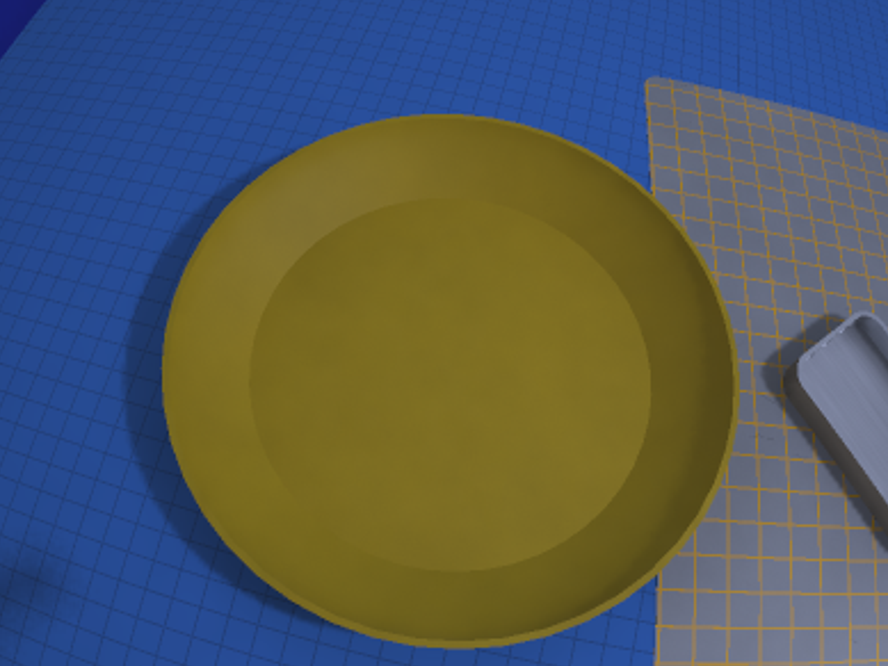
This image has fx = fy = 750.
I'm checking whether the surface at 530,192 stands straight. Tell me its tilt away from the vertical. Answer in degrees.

54

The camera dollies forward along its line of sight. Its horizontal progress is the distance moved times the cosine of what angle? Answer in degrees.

64

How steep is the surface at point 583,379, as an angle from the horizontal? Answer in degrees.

0

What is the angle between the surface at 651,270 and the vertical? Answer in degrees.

51

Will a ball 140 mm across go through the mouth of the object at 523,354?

Yes.

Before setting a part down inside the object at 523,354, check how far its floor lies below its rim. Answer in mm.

26

